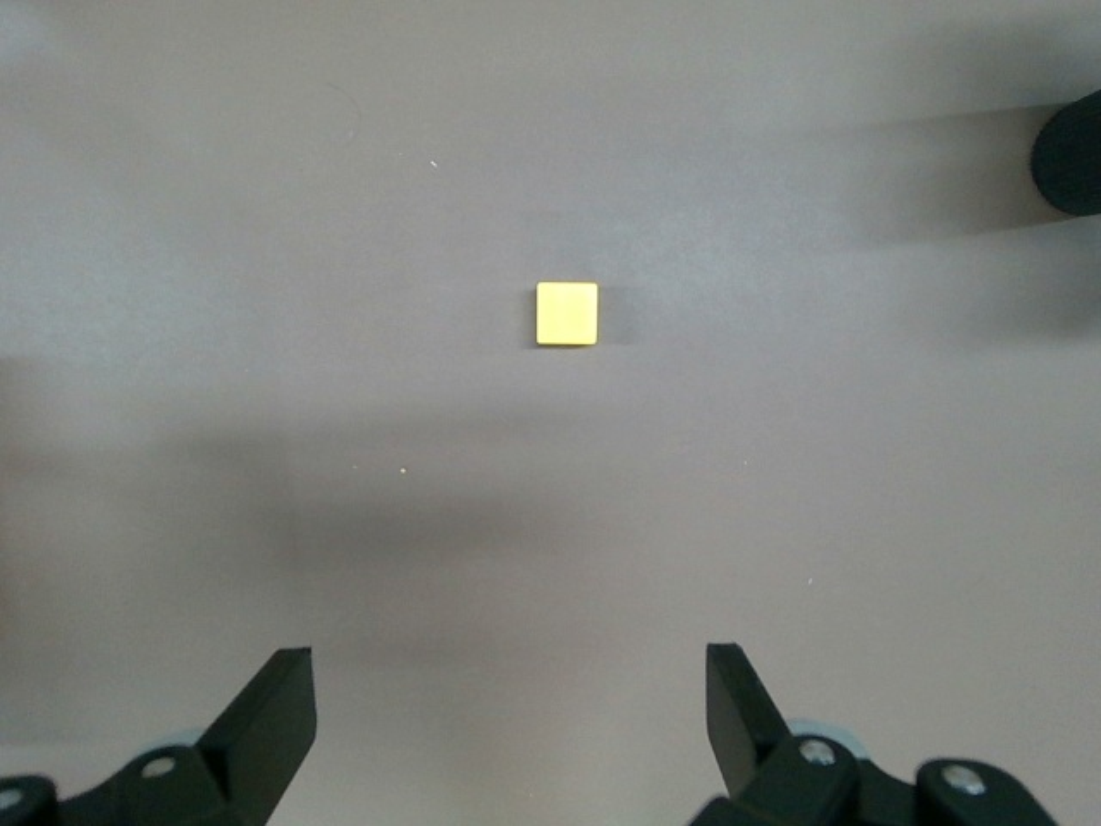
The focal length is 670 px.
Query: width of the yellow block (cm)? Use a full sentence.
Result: The estimated width of the yellow block is 5cm.
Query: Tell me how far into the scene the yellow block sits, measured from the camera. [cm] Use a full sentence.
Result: The range from the camera to the yellow block is 55cm.
